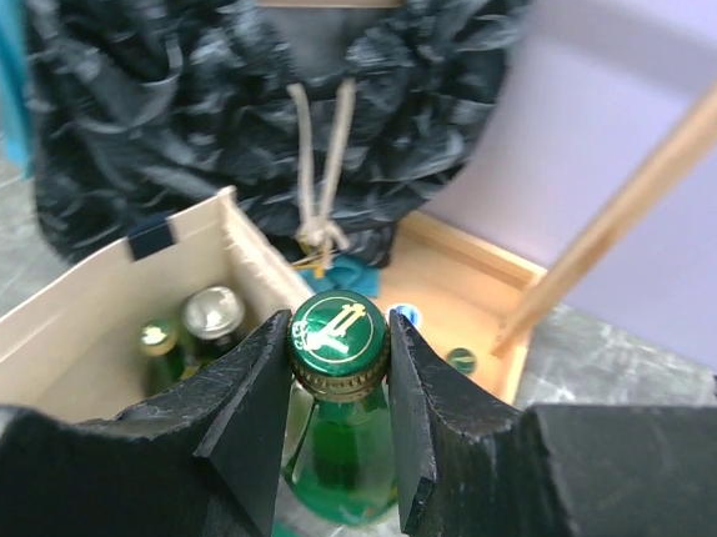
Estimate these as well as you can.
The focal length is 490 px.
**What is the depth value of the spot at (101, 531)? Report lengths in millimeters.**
45 mm.

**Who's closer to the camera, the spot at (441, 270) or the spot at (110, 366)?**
The spot at (110, 366).

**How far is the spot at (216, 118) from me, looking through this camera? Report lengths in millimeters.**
426 mm.

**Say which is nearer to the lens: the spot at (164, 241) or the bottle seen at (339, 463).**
The bottle seen at (339, 463).

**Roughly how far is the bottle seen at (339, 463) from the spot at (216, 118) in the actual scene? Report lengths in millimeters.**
356 mm.

